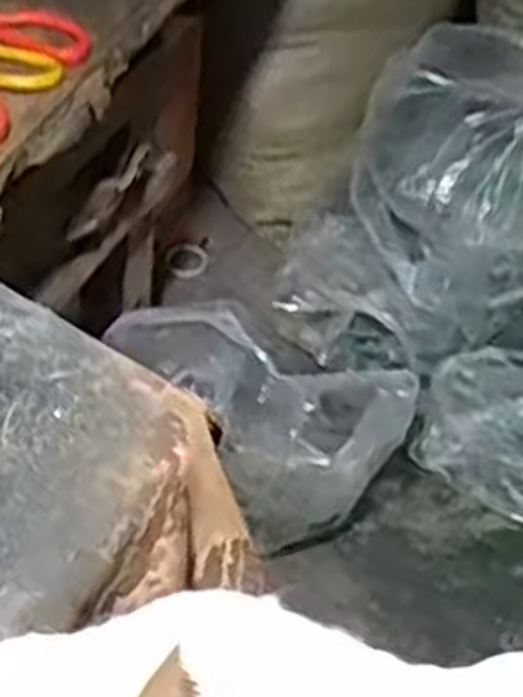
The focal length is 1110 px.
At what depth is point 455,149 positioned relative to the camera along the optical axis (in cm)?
138.6

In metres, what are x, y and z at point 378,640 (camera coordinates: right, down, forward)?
(0.118, 0.292, 1.106)

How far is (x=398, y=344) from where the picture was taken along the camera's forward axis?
138.5cm

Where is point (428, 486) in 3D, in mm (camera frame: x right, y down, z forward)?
(187, 157, 1274)

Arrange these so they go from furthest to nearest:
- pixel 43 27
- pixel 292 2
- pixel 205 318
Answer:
pixel 292 2 → pixel 205 318 → pixel 43 27

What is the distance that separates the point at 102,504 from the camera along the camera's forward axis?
507 mm

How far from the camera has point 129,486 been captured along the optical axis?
51.9 cm

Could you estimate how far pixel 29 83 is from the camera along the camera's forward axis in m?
0.844

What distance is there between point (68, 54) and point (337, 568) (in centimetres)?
59.6

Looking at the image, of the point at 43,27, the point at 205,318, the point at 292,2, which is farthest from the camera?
the point at 292,2

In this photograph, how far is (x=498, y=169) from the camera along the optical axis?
1.386 metres

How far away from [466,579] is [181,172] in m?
0.694

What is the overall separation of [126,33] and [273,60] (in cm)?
63.9

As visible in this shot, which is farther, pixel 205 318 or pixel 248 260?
pixel 248 260

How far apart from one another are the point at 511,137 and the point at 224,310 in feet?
1.579

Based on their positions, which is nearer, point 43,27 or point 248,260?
point 43,27

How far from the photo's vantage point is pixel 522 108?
1388 mm

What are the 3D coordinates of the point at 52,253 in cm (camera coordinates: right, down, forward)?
(-19.9, -8.9, 106.8)

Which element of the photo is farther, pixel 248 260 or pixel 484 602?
pixel 248 260

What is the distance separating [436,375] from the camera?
4.629ft

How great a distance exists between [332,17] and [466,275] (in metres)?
0.379

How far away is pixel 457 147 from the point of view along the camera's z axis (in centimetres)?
138.3

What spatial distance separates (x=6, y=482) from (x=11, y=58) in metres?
0.446
